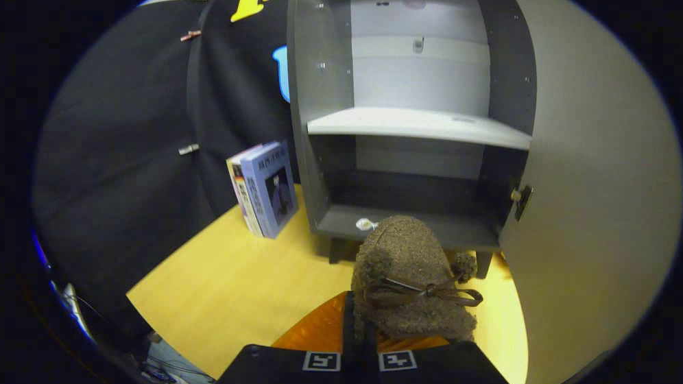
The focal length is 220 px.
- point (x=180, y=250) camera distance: 50.3 cm
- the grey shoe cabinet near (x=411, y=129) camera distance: 26.7 cm
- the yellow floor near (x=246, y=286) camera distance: 39.8 cm
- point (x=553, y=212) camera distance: 15.8 cm
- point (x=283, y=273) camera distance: 43.2 cm
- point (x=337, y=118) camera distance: 34.7 cm
